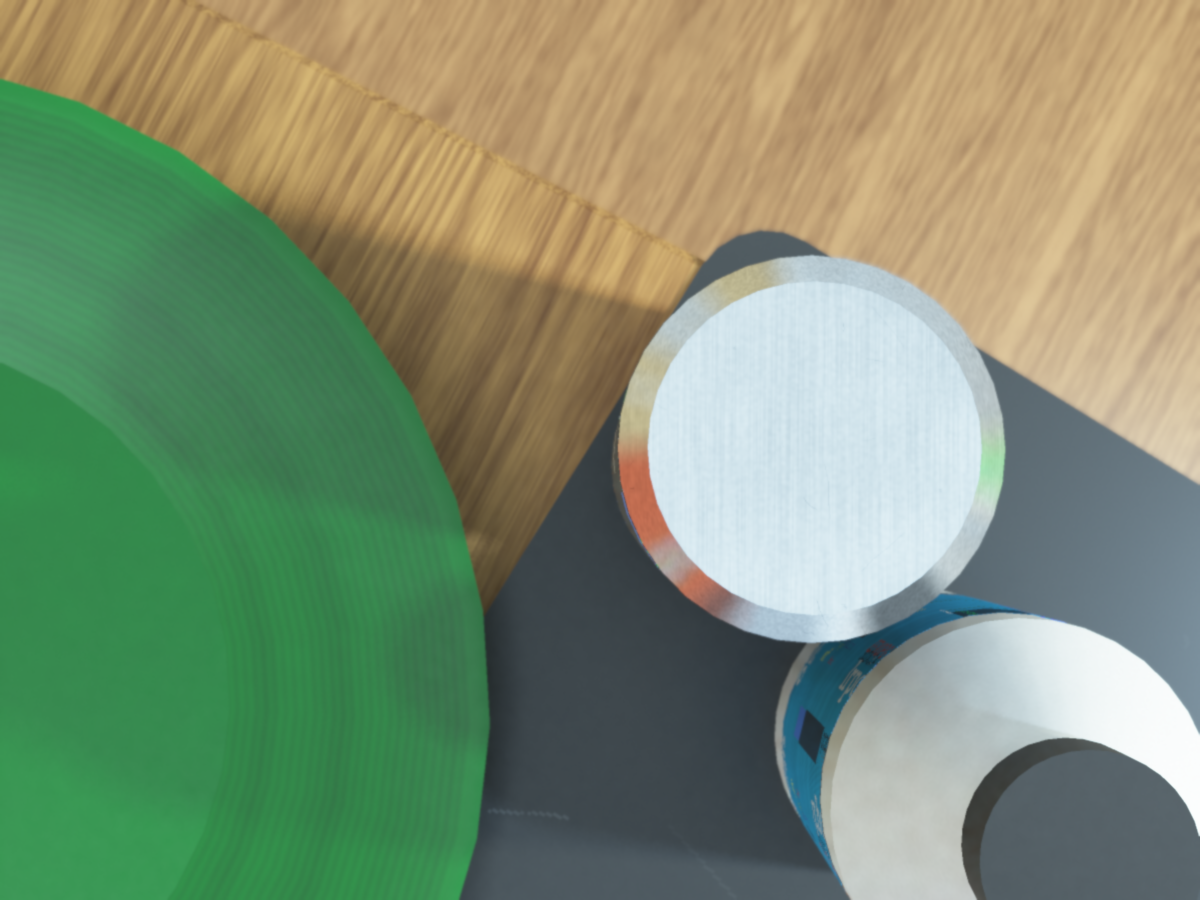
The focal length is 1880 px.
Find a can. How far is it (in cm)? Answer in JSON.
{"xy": [809, 449], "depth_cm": 25.3}
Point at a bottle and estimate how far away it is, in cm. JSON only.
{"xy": [991, 761], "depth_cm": 26.9}
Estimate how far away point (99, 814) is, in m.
0.382
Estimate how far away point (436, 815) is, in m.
0.368
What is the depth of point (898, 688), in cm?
29.0
